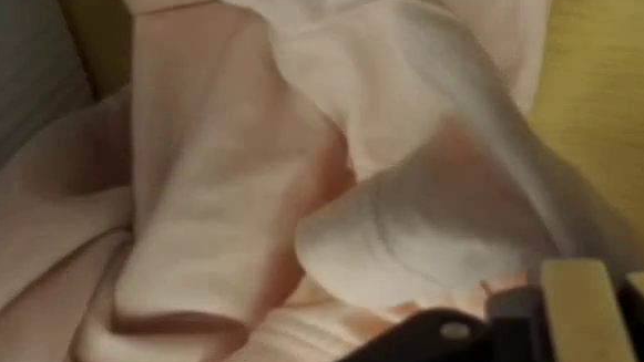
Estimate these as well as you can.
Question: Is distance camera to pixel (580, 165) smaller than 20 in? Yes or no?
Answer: Yes

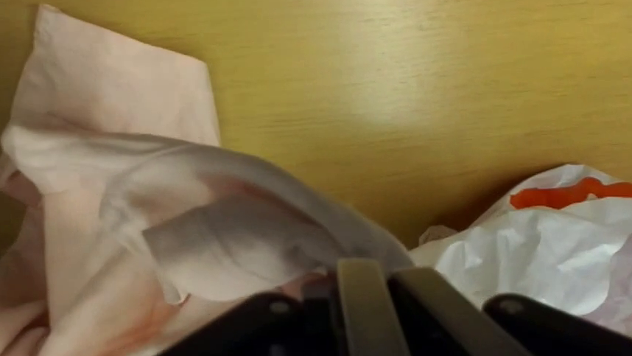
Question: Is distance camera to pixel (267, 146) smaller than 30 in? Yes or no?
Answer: Yes

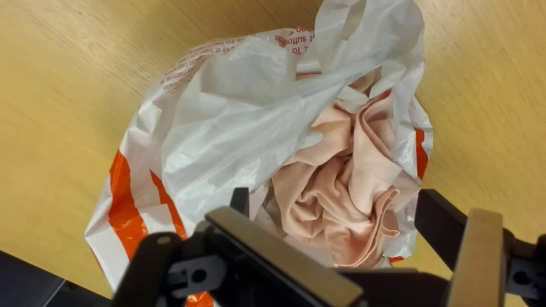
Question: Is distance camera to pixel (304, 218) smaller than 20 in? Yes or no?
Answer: Yes

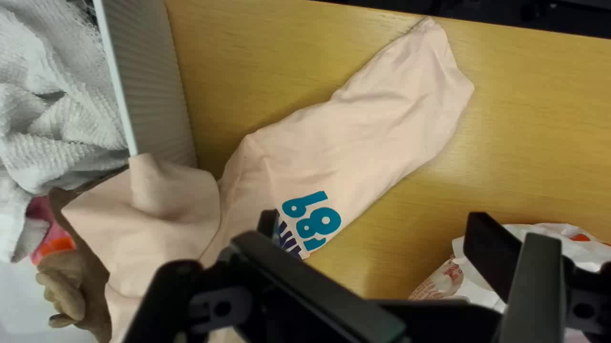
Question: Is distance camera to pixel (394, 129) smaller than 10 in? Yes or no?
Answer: No

